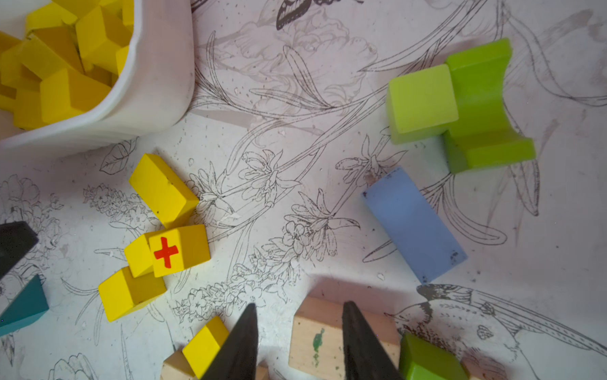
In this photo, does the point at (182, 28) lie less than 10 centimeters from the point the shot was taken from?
No.
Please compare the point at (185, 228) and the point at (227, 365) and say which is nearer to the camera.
point at (227, 365)
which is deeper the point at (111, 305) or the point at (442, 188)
point at (111, 305)
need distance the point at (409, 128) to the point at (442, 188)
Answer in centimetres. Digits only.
5
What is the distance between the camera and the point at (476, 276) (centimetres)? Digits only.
14
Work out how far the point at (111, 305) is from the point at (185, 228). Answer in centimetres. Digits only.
8
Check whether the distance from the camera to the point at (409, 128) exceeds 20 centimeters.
No.
